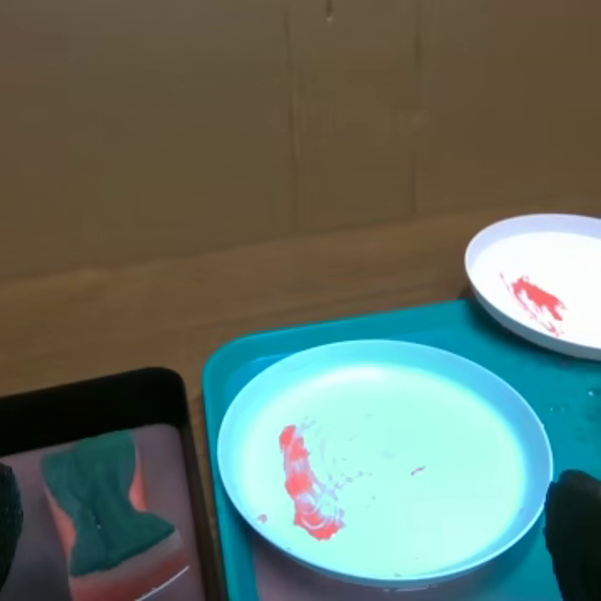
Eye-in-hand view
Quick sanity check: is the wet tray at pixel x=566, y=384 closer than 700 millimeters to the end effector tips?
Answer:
Yes
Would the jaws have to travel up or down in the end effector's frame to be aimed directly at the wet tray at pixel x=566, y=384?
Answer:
Down
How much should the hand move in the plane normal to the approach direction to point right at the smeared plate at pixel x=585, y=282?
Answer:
Right 254 millimeters, down 114 millimeters
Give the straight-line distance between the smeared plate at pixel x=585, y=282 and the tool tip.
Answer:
Around 444 millimeters
